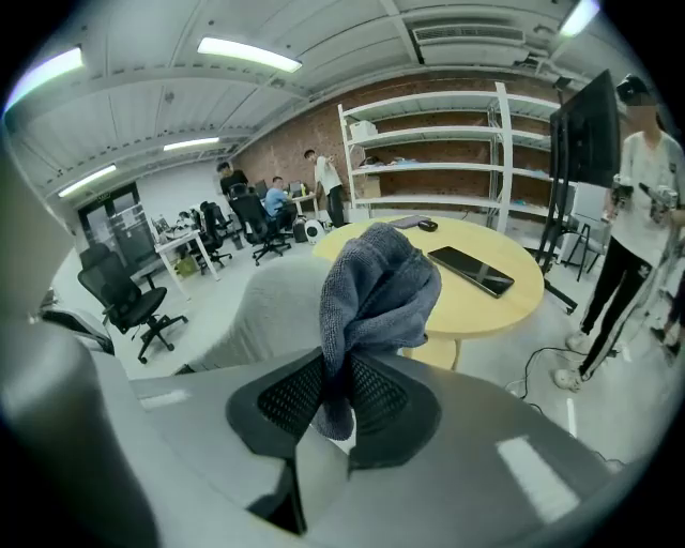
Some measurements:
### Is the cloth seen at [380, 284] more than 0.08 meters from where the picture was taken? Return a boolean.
True

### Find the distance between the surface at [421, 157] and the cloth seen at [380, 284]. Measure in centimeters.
277.2

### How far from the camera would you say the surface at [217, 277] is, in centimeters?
204.3

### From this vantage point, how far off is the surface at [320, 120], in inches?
96.8

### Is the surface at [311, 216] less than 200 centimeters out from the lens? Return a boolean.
False

